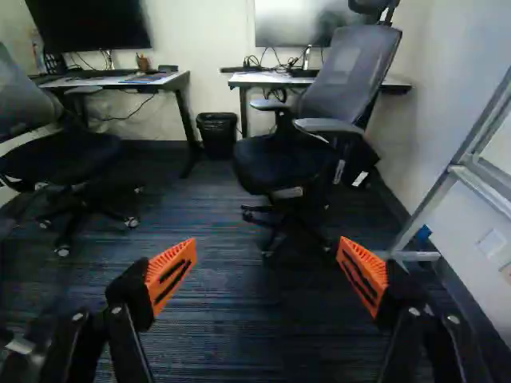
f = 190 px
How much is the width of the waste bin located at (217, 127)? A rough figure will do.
0.3 m
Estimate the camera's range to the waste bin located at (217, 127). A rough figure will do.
1.8 m
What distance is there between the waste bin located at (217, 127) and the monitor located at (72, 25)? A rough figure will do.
1.2 m
